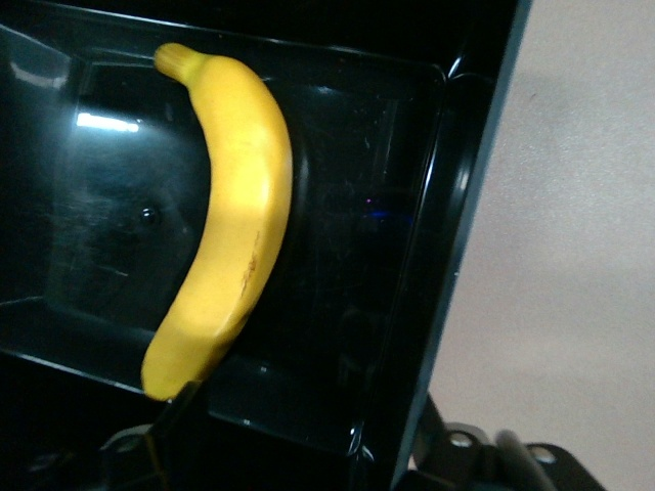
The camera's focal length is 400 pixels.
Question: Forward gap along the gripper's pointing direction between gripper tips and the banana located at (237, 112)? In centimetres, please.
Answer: roughly 2.7 centimetres

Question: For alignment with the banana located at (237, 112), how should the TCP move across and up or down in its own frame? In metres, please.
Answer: left: 0.030 metres, up: 0.118 metres

